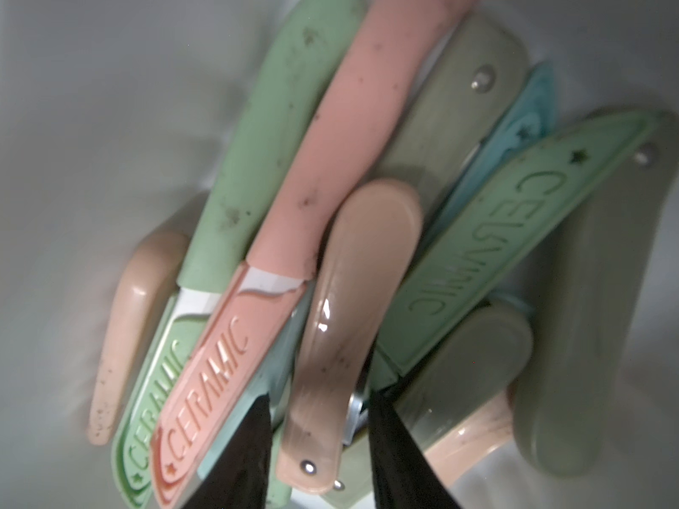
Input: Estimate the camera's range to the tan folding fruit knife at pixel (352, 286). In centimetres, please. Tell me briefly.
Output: The camera is separated from the tan folding fruit knife at pixel (352, 286) by 7.4 cm.
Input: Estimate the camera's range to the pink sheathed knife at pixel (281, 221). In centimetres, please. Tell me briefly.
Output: The camera is separated from the pink sheathed knife at pixel (281, 221) by 7.4 cm.
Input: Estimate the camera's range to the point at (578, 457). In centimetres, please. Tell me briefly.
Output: The camera is separated from the point at (578, 457) by 8.7 cm.
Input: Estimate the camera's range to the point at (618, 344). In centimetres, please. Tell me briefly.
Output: The camera is separated from the point at (618, 344) by 7.8 cm.
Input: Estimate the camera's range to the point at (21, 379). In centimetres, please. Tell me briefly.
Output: The camera is separated from the point at (21, 379) by 7.0 cm.
